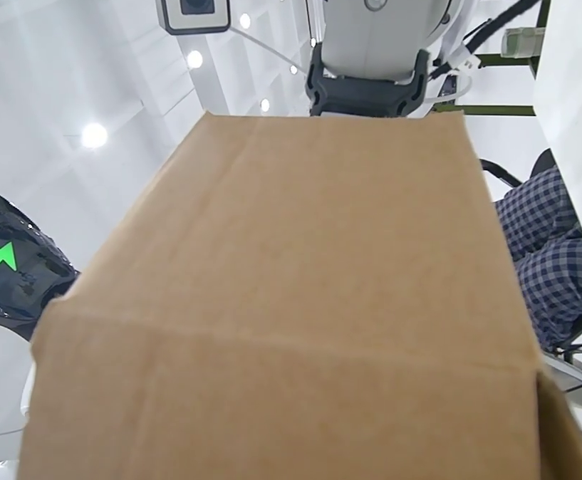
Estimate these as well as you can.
- depth from camera for the point at (130, 9)
(in metres) Leave out the unit.
= 3.88
- For the log: distance between the point at (130, 9) and the point at (276, 82)? (in metres) Leave out the unit.
= 2.76
- Find the distance between the point at (120, 10) and the camera. (in metres) Leave out the unit.
= 3.79
- please estimate depth for the point at (11, 123)
(in metres) Leave out the unit.
= 3.55
- What's the distance from my viewpoint to the point at (276, 82)? (in metres) Leave out the unit.
= 6.06
